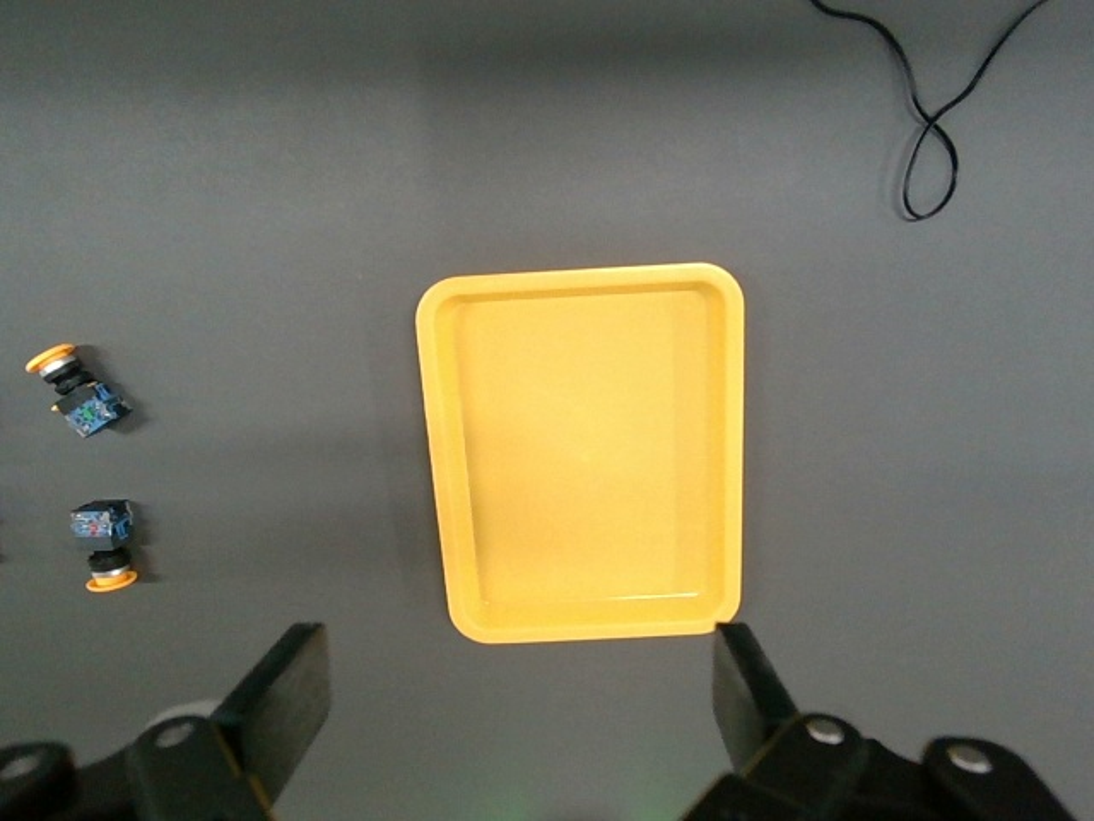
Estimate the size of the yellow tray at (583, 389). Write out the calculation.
Actual size ≈ 33.4 cm
Edges: (577, 271), (598, 637)
Apparent size = √((598 − 577)² + (637 − 271)²) = 367 px
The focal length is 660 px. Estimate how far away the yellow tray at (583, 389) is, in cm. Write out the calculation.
Depth = focal length × actual size / apparent size = 660 × 33.4 / 367 = 60.1 cm
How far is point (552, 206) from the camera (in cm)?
54.0
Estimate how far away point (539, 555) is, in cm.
61.6
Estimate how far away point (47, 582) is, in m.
0.64
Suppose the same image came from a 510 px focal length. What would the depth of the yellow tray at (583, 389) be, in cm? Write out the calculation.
Depth = focal length × actual size / apparent size = 510 × 33.4 / 367 = 46.4 cm
